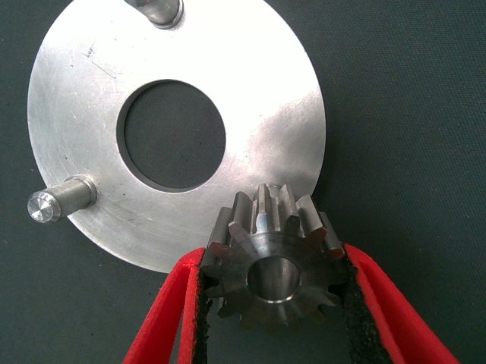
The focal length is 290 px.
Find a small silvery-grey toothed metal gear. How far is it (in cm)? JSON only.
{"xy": [274, 254], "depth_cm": 7.9}
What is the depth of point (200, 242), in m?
0.138
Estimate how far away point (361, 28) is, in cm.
11.8
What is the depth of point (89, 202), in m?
0.135
